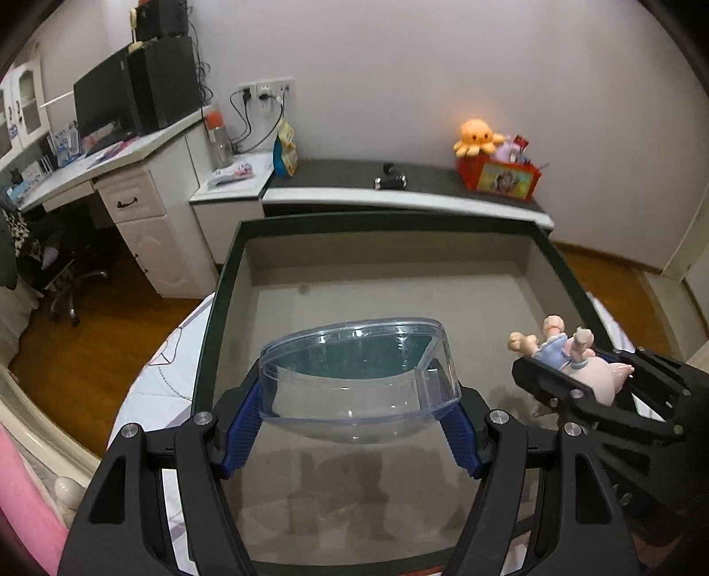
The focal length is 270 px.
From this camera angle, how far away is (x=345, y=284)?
235 mm

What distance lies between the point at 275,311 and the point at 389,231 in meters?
0.115

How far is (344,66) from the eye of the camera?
31.74 inches

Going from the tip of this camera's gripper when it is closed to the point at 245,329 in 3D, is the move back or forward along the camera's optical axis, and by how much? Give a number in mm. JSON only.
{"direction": "forward", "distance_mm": 65}

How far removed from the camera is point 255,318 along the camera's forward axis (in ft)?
0.688

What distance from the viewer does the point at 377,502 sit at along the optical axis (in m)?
0.126

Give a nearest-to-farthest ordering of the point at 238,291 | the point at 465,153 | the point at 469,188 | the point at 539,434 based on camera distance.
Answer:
the point at 539,434 → the point at 238,291 → the point at 465,153 → the point at 469,188

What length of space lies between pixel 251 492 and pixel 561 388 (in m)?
0.181

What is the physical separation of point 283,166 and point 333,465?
3.456 ft

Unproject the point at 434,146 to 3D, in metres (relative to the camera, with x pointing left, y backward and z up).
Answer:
(-0.385, -1.049, 0.644)

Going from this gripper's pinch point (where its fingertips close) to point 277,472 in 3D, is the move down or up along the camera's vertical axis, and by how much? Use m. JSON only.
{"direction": "down", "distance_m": 0.076}

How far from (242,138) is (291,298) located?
1.156 m

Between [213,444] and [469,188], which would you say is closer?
[213,444]

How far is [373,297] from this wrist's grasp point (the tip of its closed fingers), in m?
0.102

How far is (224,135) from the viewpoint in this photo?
948 mm

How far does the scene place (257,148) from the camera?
3.554ft

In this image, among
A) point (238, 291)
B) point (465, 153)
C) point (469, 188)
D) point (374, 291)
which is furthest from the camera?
point (469, 188)

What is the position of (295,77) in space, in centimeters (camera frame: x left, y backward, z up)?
(21.1, -84.0, 86.6)

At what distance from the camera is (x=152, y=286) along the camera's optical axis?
1152mm

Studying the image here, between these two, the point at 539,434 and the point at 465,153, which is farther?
the point at 465,153

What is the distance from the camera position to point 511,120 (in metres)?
0.885

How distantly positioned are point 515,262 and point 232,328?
0.894 feet

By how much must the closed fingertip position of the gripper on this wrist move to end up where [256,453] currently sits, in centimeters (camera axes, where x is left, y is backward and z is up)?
(5.8, -1.3, -6.8)

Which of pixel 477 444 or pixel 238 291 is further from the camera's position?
pixel 238 291

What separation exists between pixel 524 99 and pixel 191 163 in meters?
1.436

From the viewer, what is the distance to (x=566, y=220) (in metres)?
1.229

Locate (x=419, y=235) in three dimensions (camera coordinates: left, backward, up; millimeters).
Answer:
(-62, -229, 48)
